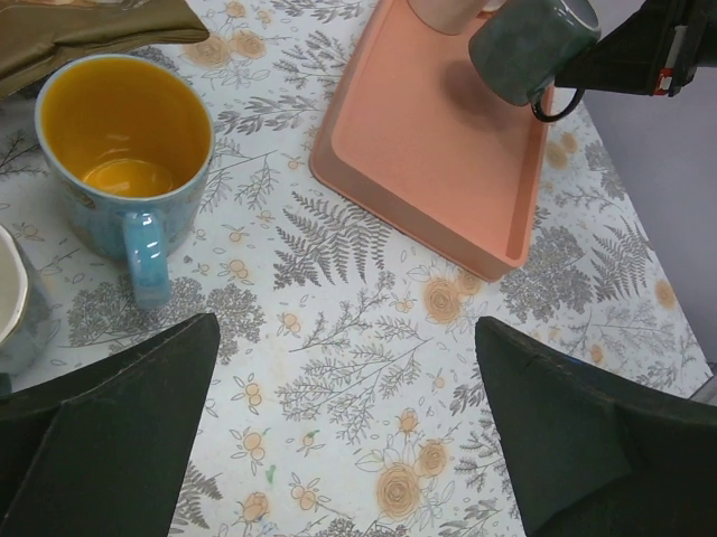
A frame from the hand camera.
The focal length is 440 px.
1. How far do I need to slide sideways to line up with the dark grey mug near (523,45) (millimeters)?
Right: 158 mm.
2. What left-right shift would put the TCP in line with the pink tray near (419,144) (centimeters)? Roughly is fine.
Right: 7 cm.
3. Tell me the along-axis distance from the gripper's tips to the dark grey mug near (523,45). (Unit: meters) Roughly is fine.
~0.33 m.
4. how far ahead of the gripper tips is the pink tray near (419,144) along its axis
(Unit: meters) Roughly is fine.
~0.30 m.
